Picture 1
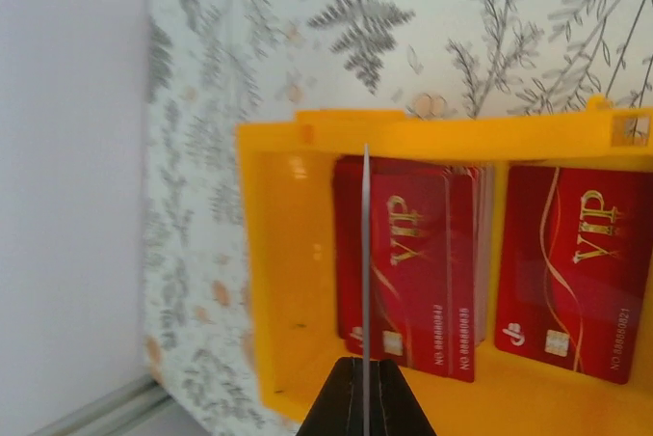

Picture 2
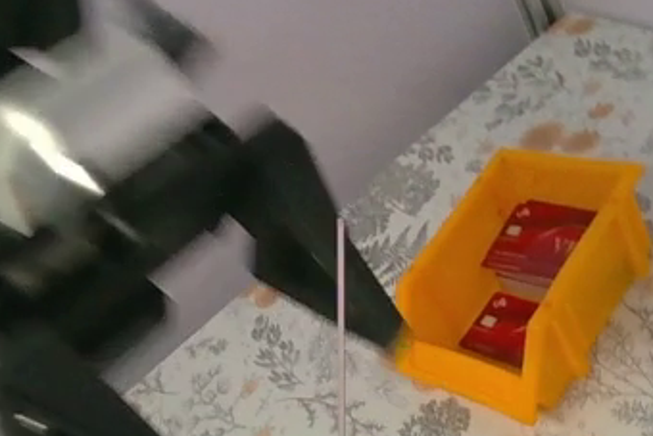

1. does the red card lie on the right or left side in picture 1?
right
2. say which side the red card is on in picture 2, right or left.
right
